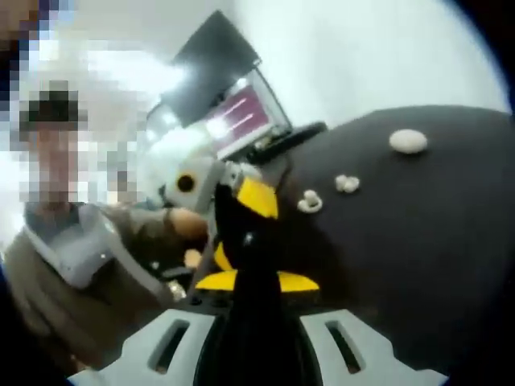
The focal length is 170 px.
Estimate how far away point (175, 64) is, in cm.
65.8
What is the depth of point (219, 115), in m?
0.816
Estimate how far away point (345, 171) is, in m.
0.233
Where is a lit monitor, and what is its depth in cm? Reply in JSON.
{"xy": [241, 108], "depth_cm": 72.6}
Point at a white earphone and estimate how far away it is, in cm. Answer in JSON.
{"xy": [309, 201], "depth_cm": 19.4}
